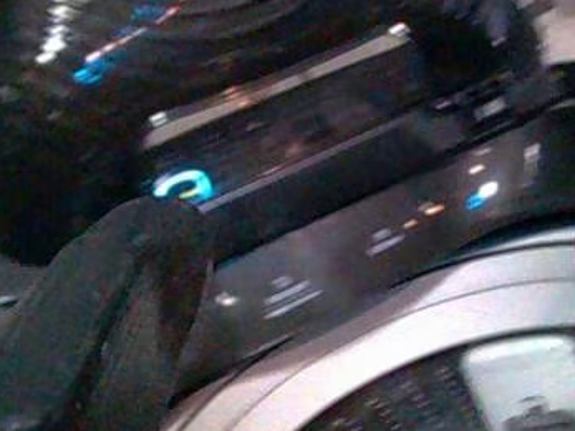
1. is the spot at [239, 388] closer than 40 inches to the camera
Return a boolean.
true
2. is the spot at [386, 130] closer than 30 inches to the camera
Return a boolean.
true
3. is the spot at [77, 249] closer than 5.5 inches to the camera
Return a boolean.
true
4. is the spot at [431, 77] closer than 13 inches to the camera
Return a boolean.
false
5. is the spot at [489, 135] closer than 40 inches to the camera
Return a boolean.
true
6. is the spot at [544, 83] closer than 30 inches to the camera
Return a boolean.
true
